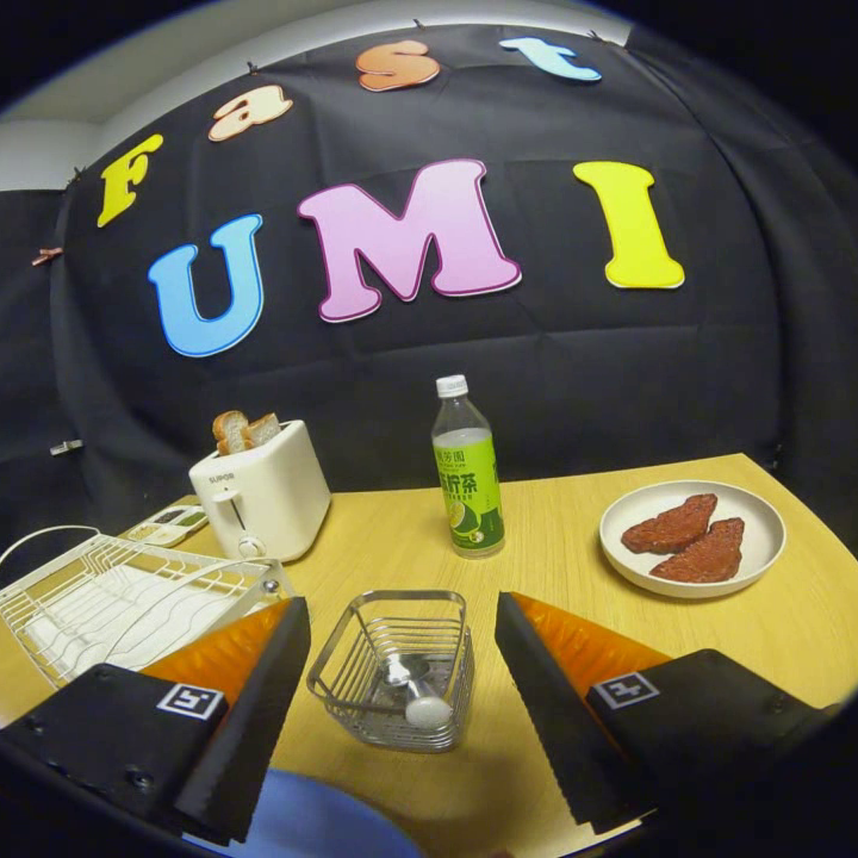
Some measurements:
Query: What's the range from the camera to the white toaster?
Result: around 0.42m
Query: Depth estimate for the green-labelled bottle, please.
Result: around 0.36m
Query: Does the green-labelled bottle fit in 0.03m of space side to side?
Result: no
